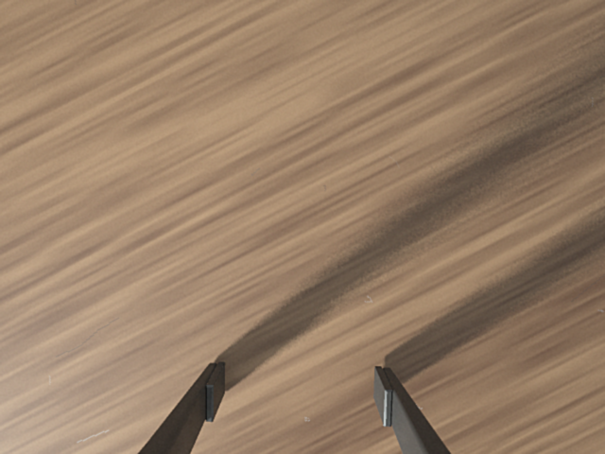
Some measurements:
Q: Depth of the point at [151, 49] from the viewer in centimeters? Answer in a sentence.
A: Looking through the camera, the point at [151, 49] is about 13.0 centimeters away.
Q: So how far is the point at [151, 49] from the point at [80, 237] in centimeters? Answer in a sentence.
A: The Euclidean distance from the point at [151, 49] to the point at [80, 237] measures 6.3 centimeters.
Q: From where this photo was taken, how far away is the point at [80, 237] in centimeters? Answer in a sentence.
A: The point at [80, 237] sits 13.3 centimeters from the camera.
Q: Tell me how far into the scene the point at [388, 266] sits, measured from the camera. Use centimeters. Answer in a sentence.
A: From the viewpoint of this photo, the point at [388, 266] is 13.6 centimeters away.
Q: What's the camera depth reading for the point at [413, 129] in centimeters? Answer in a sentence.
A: In camera coordinates, the point at [413, 129] has a depth of 13.4 centimeters.
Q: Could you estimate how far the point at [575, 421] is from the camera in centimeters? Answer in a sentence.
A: The z-distance from the camera to the point at [575, 421] is 14.0 centimeters.
